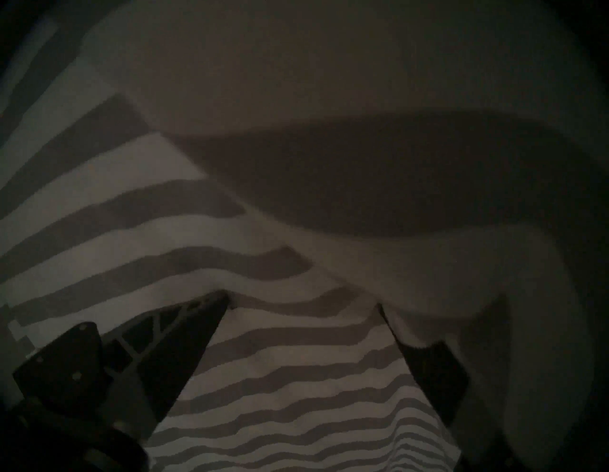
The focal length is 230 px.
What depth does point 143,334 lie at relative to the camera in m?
0.071

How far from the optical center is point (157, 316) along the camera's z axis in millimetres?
77
